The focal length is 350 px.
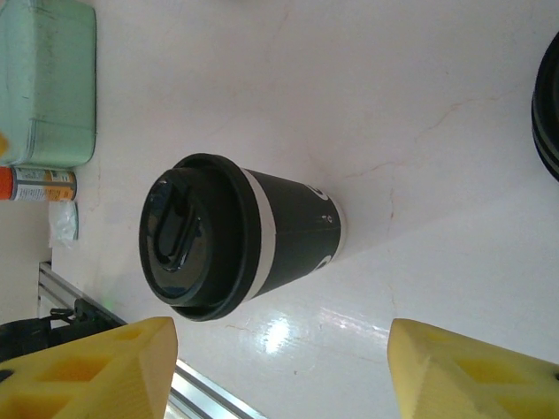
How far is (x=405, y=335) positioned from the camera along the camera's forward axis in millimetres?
82

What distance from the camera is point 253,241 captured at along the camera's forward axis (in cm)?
16.1

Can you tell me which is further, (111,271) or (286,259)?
(111,271)

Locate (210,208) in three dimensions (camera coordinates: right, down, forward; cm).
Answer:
(-3.1, -0.1, 15.6)

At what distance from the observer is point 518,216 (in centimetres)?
18.6

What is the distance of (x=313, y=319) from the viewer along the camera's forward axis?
0.272 m

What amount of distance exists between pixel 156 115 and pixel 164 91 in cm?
3.1

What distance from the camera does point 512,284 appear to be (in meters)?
0.187

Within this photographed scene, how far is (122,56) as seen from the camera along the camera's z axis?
1.570 feet

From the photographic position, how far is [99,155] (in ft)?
1.723

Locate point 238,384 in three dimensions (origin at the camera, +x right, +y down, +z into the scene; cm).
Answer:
(-3.9, 16.7, 32.8)

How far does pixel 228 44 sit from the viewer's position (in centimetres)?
33.7

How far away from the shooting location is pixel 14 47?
502mm

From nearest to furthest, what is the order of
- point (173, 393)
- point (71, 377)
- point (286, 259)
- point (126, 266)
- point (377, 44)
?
point (71, 377), point (286, 259), point (377, 44), point (173, 393), point (126, 266)

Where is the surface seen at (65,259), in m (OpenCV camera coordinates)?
(-0.385, 0.090, 0.619)

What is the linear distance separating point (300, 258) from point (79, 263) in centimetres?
52.1

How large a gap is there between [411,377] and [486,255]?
14.6cm

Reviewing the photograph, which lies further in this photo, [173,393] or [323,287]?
[173,393]

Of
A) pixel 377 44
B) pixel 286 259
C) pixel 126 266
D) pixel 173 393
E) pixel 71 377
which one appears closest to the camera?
pixel 71 377

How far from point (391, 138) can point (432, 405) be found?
189mm

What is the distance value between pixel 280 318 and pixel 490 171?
0.629 ft

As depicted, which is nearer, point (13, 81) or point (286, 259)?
point (286, 259)

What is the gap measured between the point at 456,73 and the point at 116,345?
222 millimetres
